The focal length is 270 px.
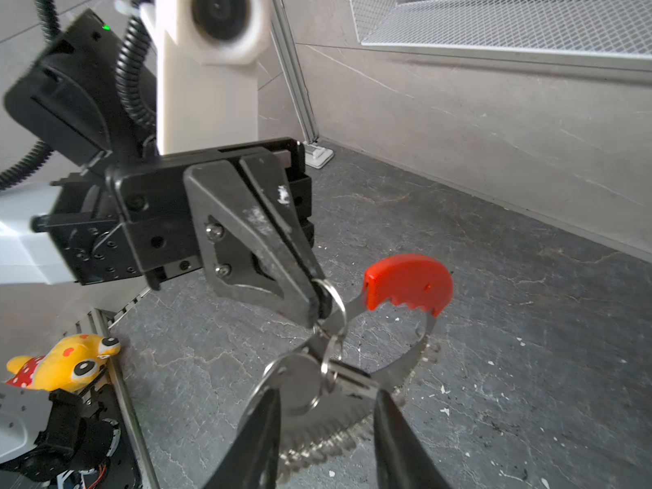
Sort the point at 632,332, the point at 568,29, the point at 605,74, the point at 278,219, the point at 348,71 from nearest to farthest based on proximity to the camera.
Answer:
1. the point at 278,219
2. the point at 568,29
3. the point at 605,74
4. the point at 632,332
5. the point at 348,71

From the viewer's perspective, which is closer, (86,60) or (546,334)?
(86,60)

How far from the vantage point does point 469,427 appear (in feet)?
1.138

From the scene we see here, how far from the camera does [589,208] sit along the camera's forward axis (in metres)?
0.434

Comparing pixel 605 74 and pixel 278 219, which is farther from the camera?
pixel 605 74

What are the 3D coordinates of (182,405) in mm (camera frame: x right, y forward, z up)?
(-241, 463, -253)

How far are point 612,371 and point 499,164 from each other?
329 millimetres

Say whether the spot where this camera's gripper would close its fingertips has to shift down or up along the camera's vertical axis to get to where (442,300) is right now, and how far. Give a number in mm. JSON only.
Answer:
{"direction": "up", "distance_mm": 26}

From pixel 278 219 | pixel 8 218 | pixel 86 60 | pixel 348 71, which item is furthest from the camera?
pixel 348 71

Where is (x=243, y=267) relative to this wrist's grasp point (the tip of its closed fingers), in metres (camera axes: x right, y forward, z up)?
(-0.040, 0.033, 0.041)

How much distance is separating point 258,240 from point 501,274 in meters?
0.466

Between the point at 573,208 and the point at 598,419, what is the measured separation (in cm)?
29.6

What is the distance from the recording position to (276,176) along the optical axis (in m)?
0.128

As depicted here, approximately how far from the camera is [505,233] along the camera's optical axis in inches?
19.11

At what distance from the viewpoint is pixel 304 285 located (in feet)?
0.326

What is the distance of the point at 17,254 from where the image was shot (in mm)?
169

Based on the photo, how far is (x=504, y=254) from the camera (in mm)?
464

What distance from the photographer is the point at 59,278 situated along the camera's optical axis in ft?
0.608

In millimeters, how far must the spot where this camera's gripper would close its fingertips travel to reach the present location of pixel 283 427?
24

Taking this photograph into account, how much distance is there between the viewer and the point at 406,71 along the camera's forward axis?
514mm

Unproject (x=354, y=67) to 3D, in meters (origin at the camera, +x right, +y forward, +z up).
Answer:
(0.062, 0.596, 0.360)

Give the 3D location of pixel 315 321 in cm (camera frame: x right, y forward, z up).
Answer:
(-0.4, 10.2, -2.7)

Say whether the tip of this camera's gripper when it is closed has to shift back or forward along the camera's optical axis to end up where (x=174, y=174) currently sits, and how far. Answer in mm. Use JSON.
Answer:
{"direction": "forward", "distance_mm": 26}

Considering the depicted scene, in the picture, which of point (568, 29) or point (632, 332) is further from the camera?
point (632, 332)

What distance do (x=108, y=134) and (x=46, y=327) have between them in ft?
2.293

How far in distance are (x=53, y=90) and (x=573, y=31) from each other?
41.9 cm

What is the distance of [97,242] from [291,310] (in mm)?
146
